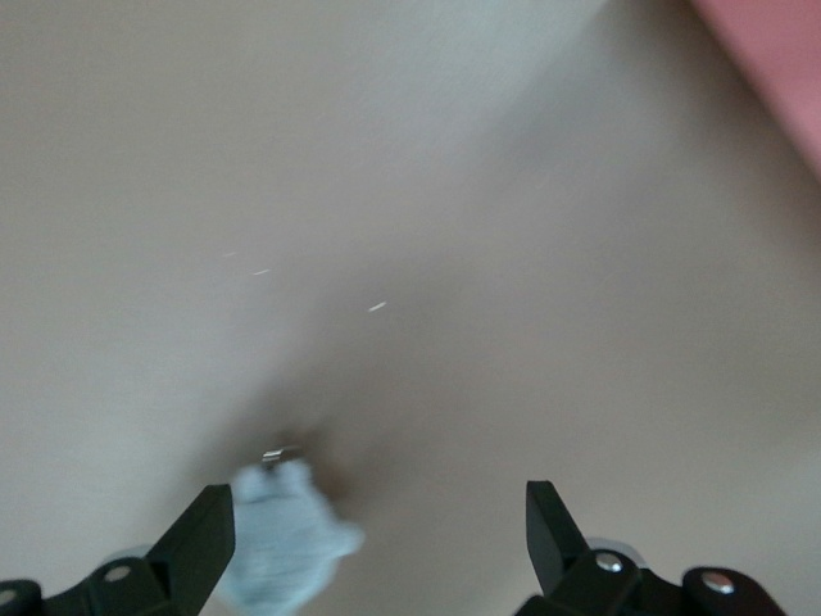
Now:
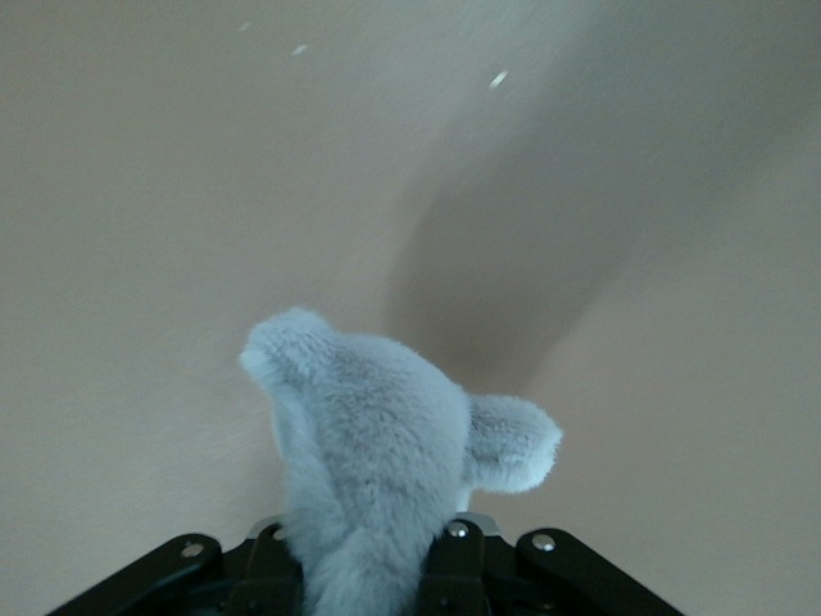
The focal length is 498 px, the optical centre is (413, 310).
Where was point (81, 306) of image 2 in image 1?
[98, 396]
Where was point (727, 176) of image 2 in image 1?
[503, 379]
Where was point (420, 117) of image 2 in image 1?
[325, 321]
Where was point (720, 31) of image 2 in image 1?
[504, 301]
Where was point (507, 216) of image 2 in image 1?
[371, 383]
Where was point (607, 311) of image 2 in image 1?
[426, 443]
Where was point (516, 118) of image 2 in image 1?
[382, 330]
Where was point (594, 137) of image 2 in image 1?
[427, 347]
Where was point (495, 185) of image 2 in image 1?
[366, 365]
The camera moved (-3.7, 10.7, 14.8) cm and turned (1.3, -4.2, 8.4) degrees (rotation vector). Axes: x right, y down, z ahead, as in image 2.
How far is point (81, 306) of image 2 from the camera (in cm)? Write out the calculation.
Match in image 1: (98, 396)
Lens distortion: small
Corrected for the turn = (98, 396) rotated by (-1.3, 4.2, -8.4) degrees = (161, 445)
Disparity in y = 445 − 306 = 139 px
Pixels from centre = 445 − 310 = 135 px
Depth = (focal length × move down − pixels from centre × move ahead) ÷ disparity = (498 × 10.7 − 135 × 14.8) ÷ 139 = (5328.6 − 1998) ÷ 139 = 3330.6 ÷ 139 = 24.0 cm
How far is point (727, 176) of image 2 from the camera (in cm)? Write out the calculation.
Match in image 1: (503, 379)
Lens distortion: small
Corrected for the turn = (503, 379) rotated by (-1.3, 4.2, -8.4) degrees = (552, 375)
Disparity in y = 375 − 176 = 199 px
Pixels from centre = 375 − 310 = 65 px
Depth = (focal length × move down − pixels from centre × move ahead) ÷ disparity = (498 × 10.7 − 65 × 14.8) ÷ 199 = (5328.6 − 962) ÷ 199 = 4366.6 ÷ 199 = 21.9 cm
